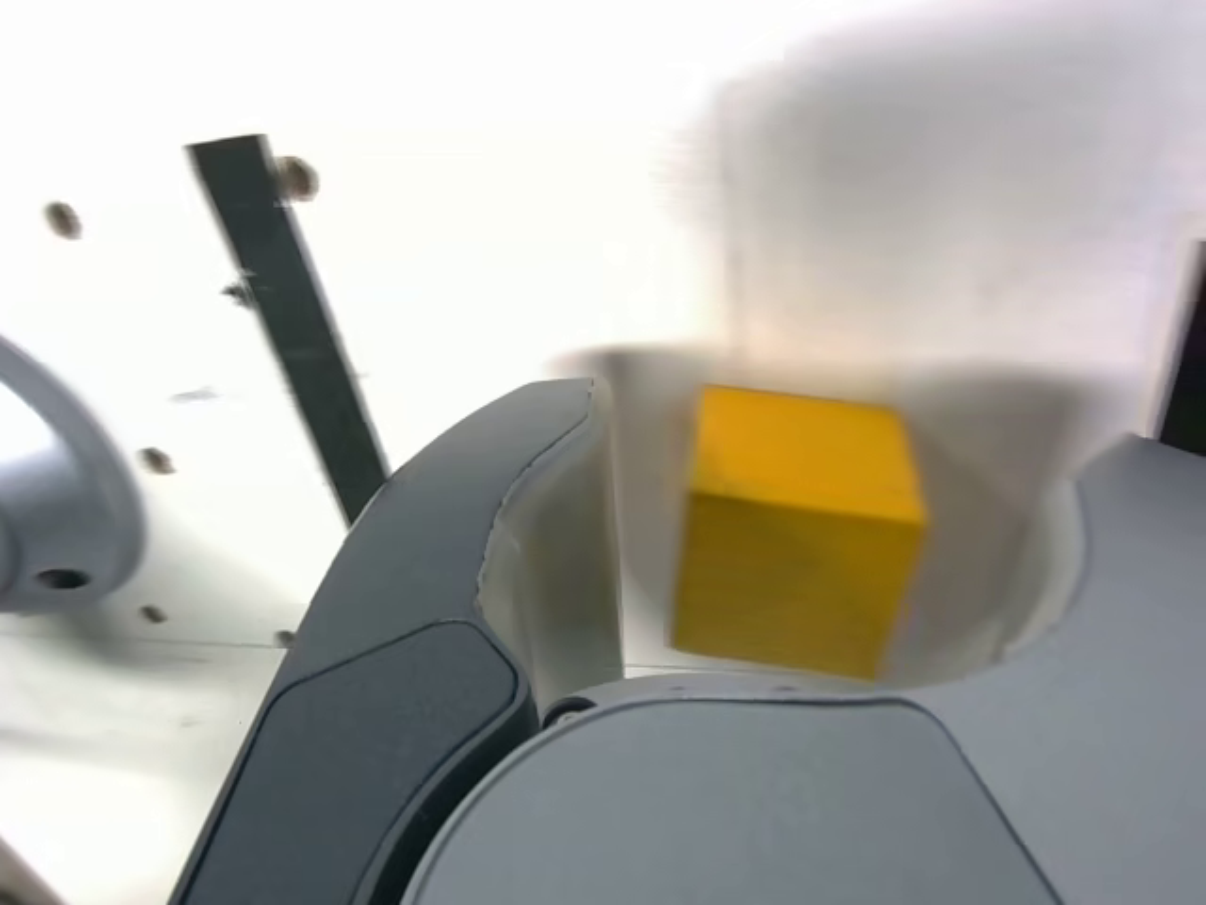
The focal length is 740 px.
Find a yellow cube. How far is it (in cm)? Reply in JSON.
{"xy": [801, 528], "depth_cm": 12.6}
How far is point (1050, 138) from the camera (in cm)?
12.2
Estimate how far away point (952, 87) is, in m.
0.121
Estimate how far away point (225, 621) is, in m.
0.241
